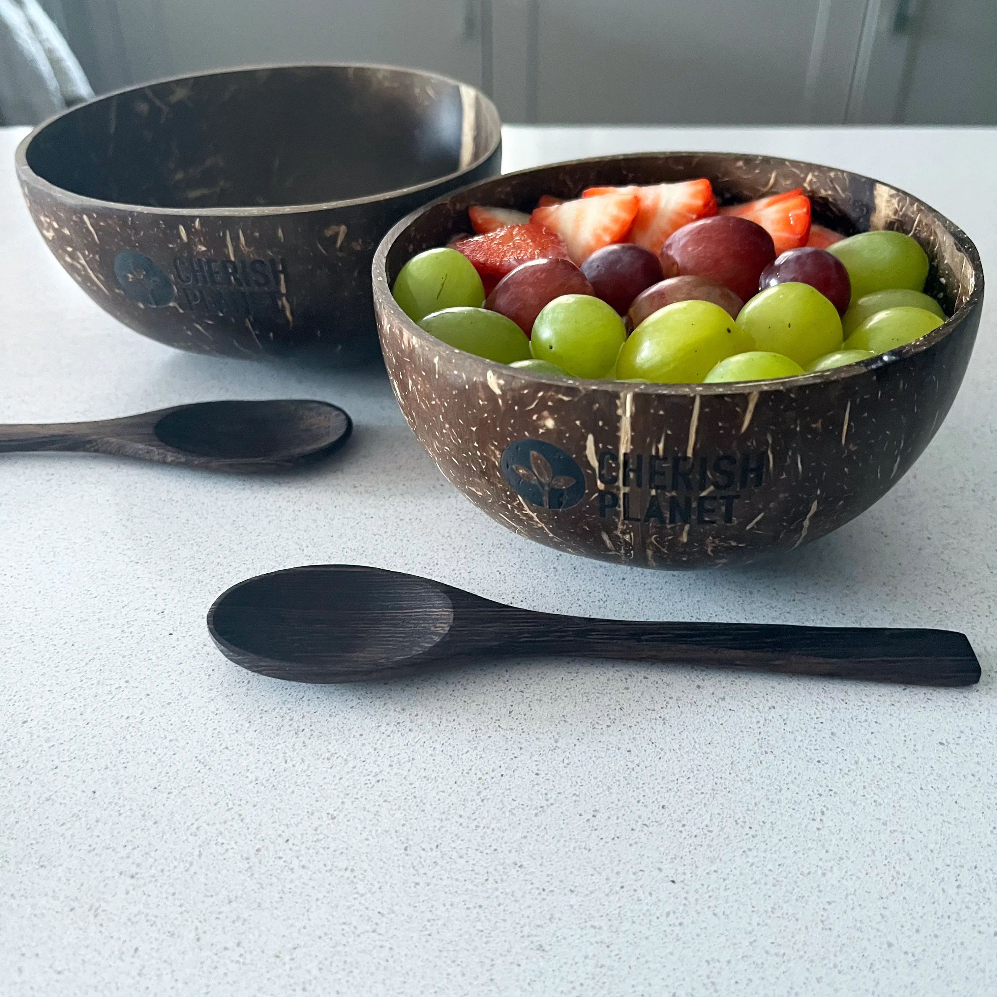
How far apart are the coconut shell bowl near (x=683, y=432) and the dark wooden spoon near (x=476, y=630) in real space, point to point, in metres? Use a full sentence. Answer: Measured point to point, the coconut shell bowl near (x=683, y=432) and the dark wooden spoon near (x=476, y=630) are 0.070 m apart.
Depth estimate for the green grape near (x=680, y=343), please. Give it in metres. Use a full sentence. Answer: From where the picture was taken, the green grape near (x=680, y=343) is about 0.328 m away.
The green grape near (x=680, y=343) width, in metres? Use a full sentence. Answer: A gripper closing on the green grape near (x=680, y=343) needs an opening of about 0.018 m.
